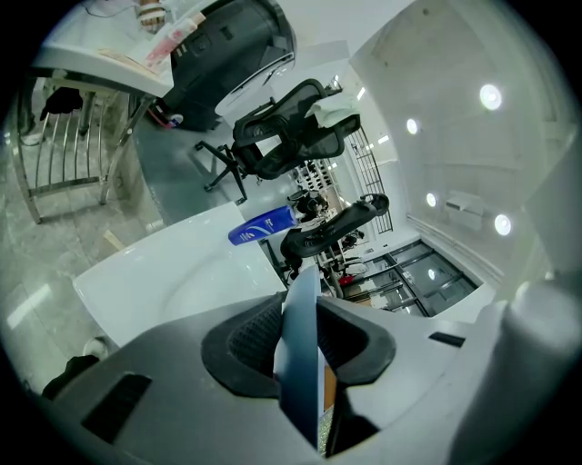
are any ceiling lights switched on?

Yes, several are on.

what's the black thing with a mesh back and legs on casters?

An office chair.

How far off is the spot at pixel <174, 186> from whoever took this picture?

around 0.668 m

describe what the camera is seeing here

A tilted fisheye view of a salon-like room with a white basin, a blue bottle or packet, a black office chair, a metal rack and bright ceiling lights, with the gripper in the foreground.

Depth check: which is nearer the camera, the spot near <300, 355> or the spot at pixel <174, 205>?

the spot near <300, 355>

